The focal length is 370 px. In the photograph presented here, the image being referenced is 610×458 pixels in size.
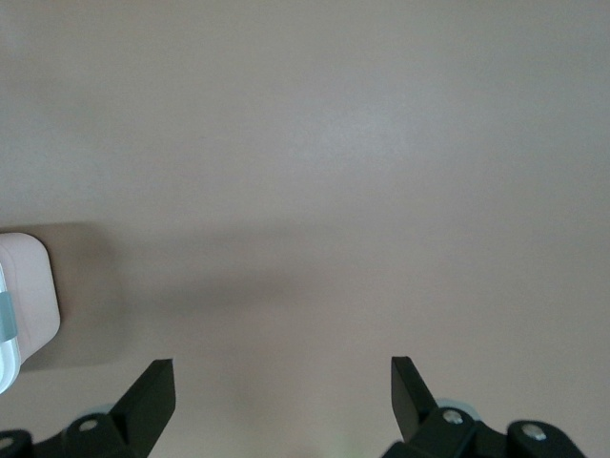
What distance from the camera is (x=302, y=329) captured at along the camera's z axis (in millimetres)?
646

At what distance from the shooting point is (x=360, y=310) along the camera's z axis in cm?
64.1

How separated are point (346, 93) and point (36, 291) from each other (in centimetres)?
57.4

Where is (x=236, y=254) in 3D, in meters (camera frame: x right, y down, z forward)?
(-0.119, 0.040, 0.625)

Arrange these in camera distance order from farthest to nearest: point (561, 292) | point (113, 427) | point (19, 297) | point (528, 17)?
point (561, 292)
point (528, 17)
point (19, 297)
point (113, 427)

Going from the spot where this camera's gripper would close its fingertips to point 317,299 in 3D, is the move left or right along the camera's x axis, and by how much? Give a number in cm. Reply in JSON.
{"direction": "right", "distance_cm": 2.9}

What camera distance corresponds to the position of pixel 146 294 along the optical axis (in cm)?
63.5

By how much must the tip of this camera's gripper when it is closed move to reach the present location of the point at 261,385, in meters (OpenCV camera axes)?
(-0.071, 0.218, 0.498)

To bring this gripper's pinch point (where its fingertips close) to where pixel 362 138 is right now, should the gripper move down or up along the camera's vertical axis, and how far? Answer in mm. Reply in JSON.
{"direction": "up", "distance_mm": 208}

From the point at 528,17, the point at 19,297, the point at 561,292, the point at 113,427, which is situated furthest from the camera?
the point at 561,292

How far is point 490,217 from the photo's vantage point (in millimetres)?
615

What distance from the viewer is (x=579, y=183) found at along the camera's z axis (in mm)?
607

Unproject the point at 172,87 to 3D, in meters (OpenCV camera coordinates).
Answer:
(-0.213, -0.228, 0.583)

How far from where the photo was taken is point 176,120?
1.939 feet

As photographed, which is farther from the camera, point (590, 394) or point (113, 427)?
point (590, 394)

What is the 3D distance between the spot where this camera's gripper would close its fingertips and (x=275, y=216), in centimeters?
46.1

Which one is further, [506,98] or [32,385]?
[32,385]

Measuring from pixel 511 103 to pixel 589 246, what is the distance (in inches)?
11.02

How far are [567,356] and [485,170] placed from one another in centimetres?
37.1

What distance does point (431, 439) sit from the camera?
0.311ft

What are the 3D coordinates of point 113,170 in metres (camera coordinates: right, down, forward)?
(-0.318, -0.099, 0.603)

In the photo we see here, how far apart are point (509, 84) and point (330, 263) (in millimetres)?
407

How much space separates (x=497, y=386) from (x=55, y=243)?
815 mm

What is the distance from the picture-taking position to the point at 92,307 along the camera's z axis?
0.638 m

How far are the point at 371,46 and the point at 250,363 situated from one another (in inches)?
22.34

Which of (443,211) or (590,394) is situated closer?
(443,211)

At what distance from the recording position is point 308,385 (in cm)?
66.2
